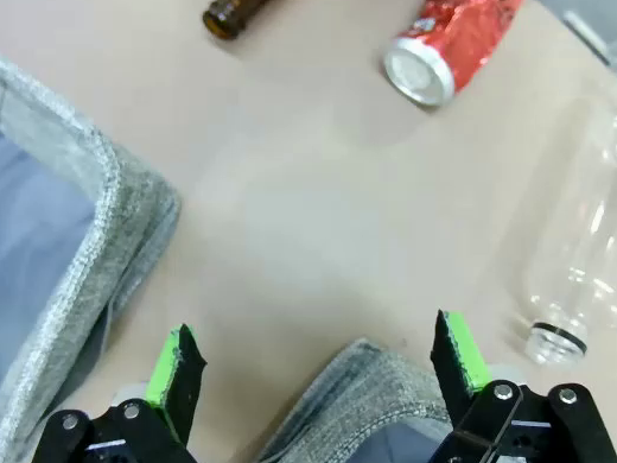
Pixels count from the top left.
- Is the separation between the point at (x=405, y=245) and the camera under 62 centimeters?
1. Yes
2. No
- 1
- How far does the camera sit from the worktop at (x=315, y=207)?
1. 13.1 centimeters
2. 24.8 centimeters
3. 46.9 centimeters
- 2
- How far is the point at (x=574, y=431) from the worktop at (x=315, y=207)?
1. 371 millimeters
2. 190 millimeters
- 2
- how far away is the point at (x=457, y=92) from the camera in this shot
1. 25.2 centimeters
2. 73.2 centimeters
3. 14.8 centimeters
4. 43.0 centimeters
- 1
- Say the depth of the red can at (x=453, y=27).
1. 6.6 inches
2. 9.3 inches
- 2
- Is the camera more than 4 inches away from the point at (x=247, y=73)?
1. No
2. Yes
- 2
